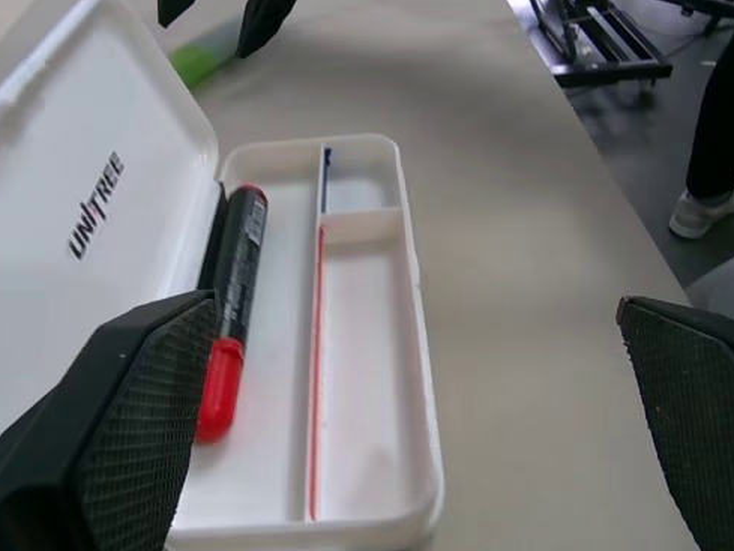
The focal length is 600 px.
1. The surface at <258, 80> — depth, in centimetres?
Approximately 38.2 cm
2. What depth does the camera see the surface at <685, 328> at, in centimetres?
Approximately 8.2 cm
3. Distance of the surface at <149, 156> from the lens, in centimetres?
Approximately 23.3 cm
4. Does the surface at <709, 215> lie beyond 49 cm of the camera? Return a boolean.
True
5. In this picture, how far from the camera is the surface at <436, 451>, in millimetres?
Approximately 173 mm
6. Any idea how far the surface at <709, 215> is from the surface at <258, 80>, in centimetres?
Approximately 110.0 cm
